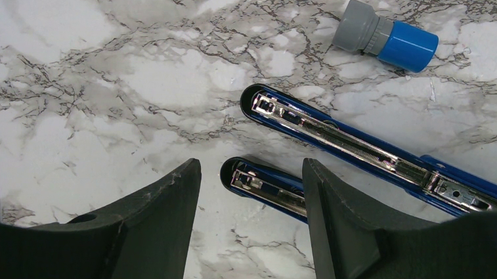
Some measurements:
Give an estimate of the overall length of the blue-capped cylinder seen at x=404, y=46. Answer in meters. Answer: Somewhere around 0.064 m.
